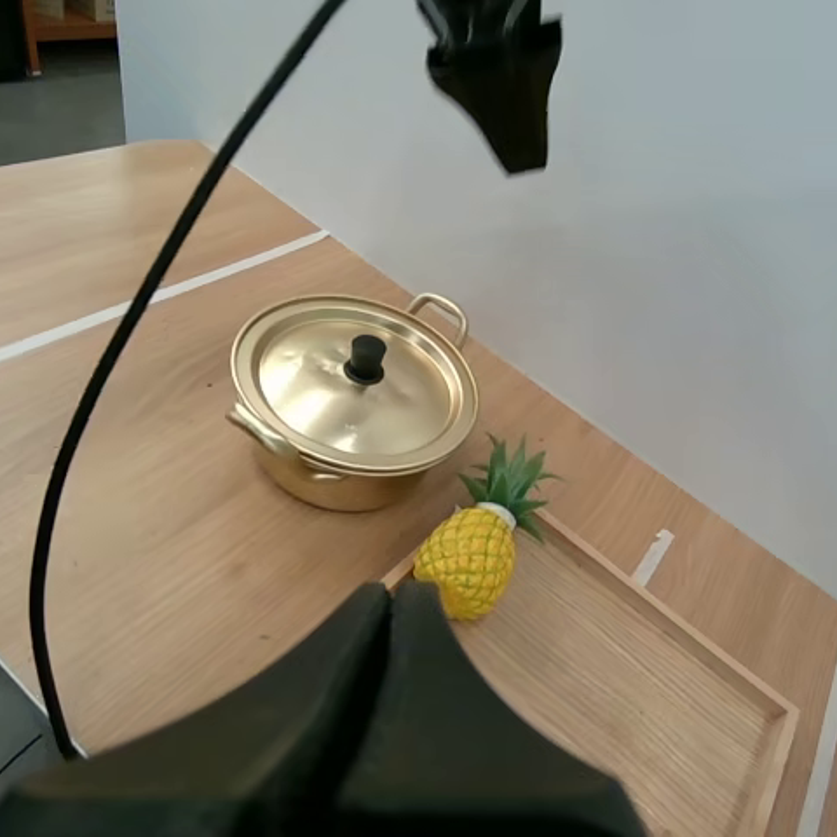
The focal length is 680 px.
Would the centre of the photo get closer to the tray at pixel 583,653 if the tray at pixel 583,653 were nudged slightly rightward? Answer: No.
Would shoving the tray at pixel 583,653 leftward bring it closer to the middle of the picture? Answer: Yes.
